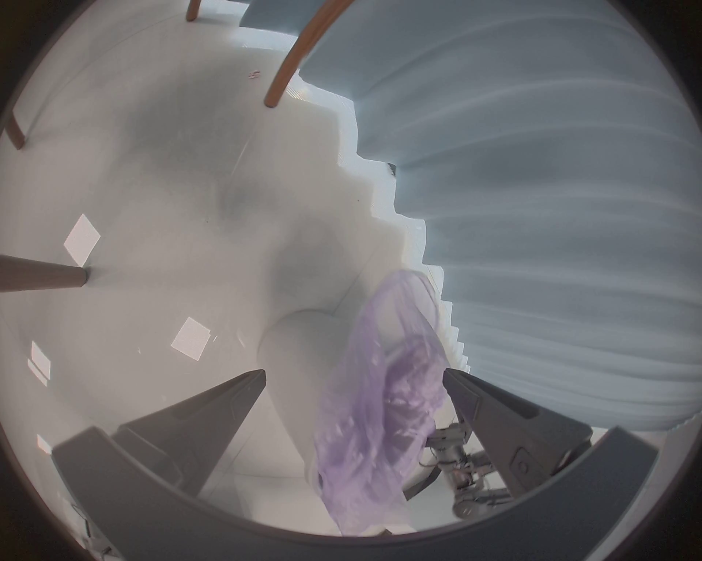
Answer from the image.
Guess how far the point at [410, 176] is from the lens. (in inches)
16.2 inches
Along the viewing direction, how far away is the point at [263, 343]? (in inches)
12.1 inches
From the point at [500, 346], how far is the point at [259, 313]? (in inches)
38.7 inches
